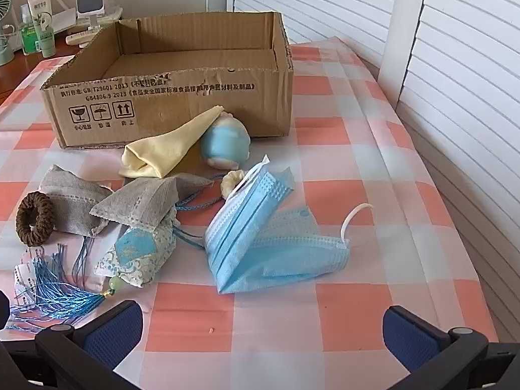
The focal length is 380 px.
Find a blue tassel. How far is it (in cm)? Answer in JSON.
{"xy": [66, 295], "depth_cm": 24.0}
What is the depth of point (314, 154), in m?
0.369
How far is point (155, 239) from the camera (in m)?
0.257
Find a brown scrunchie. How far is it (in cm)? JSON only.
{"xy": [34, 218], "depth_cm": 27.9}
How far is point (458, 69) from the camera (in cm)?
38.4
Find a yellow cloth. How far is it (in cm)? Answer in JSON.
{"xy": [171, 149], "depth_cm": 30.2}
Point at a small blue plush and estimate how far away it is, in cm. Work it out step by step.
Position in the image: (224, 144)
Opposite edges: (210, 166), (243, 125)
Span in the image = sqrt((243 - 210)^2 + (166 - 125)^2) = 53 px
Real span: about 4.7 cm
Distance = focal length * real span / span in the image = 380 * 4.7 / 53 = 33.7 cm
